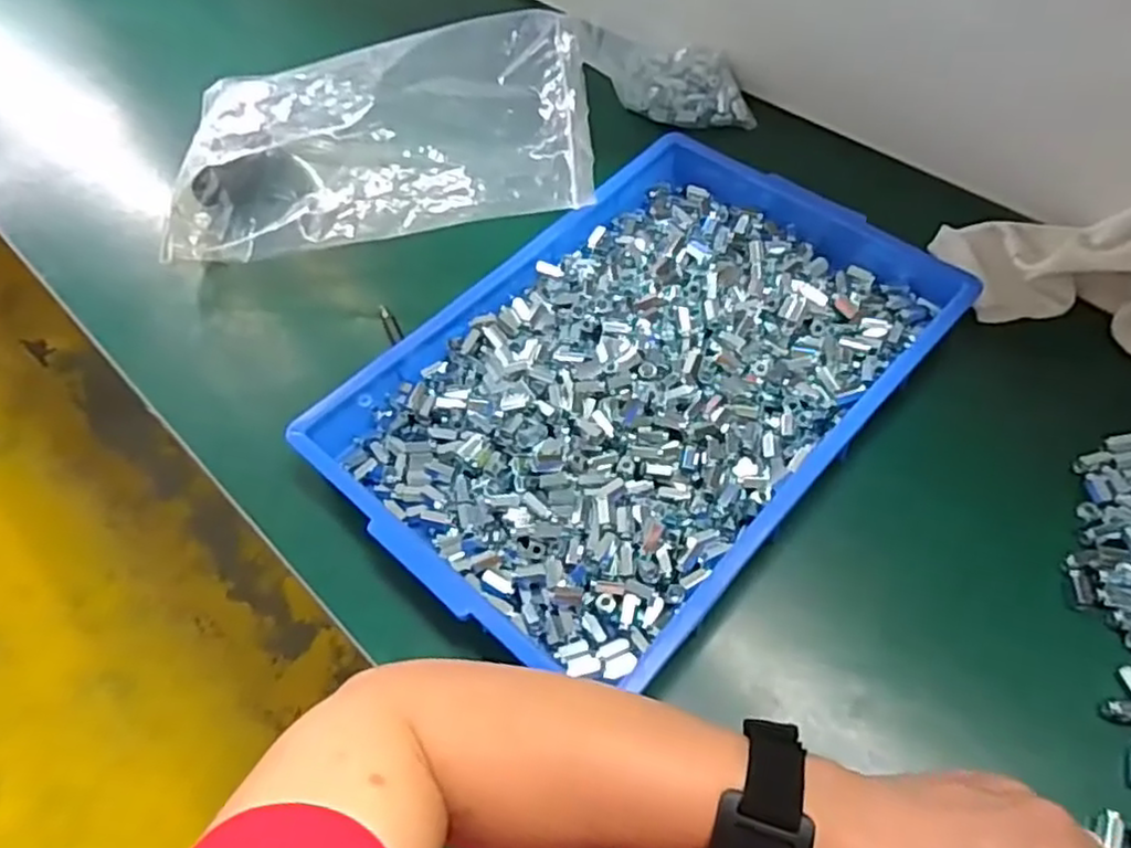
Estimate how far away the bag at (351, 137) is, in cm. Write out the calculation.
Edges: (177, 177), (586, 107)
True size ≈ 36.7 cm
Apparent size = √((586 − 177)² + (177 − 107)²) = 415 px
Focal length ≈ 760 px
Distance from the camera = focal length × true size ÷ apparent size = 760 × 36.7 ÷ 415 = 67.2 cm
